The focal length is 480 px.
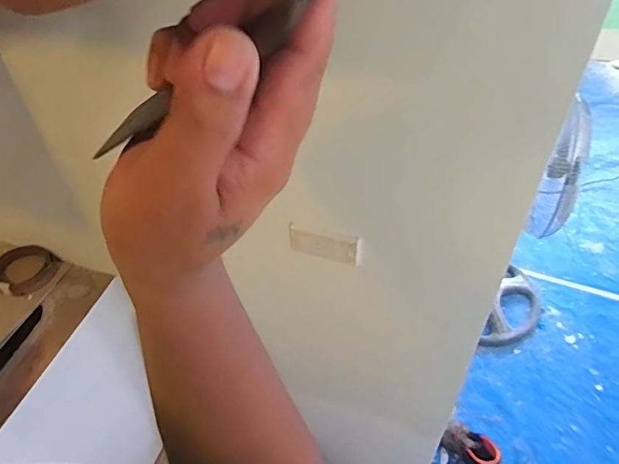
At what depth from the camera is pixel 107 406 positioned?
0.996 m

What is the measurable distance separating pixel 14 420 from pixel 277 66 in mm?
1090

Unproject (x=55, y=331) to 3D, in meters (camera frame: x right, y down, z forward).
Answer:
(-0.602, 0.236, 1.100)

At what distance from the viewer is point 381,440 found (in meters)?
1.225

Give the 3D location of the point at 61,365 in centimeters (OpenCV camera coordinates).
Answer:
(-55.4, 29.7, 104.0)

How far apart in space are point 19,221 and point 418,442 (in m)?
1.324

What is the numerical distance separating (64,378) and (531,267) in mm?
1970

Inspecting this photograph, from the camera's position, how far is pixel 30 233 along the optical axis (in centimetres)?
149.3

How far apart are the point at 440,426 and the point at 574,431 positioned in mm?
812

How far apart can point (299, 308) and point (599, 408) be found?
1315 mm

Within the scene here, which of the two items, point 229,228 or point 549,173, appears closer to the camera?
point 229,228

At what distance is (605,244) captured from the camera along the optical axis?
2239 mm

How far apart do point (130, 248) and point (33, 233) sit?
155.1 centimetres

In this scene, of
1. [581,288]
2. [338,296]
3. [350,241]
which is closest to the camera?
[350,241]

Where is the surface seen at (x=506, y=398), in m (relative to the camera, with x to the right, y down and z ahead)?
(0.696, 0.592, 1.792)

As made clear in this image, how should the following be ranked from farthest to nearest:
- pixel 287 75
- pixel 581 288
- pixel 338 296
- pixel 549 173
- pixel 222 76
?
pixel 581 288
pixel 549 173
pixel 338 296
pixel 287 75
pixel 222 76

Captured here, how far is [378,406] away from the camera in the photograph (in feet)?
3.969

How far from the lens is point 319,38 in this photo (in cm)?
17.3

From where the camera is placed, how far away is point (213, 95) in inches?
5.88

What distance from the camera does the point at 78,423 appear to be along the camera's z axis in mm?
973

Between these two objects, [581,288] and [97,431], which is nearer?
[97,431]

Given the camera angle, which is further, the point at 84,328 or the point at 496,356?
the point at 496,356

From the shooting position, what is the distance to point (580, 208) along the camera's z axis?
2369 mm
